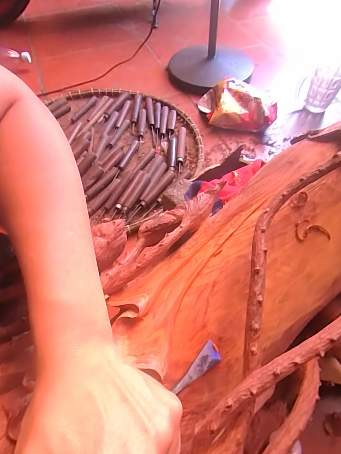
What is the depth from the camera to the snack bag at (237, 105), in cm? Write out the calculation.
Edge pixels: (196, 105), (277, 105)
Physical span across the line of sight ≈ 21.9 cm
Apparent span = 277 - 196 = 81 px
Focal length ≈ 270 px
Depth = focal length × physical span / apparent span = 270 × 21.9 / 81 = 73.0 cm
